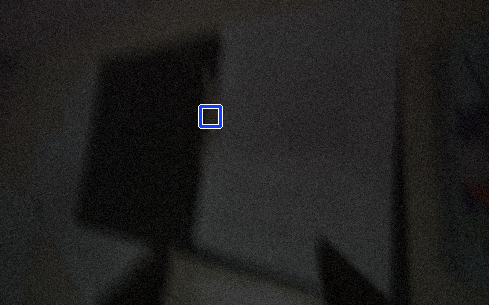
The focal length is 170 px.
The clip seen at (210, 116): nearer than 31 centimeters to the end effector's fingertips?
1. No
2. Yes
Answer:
2. Yes
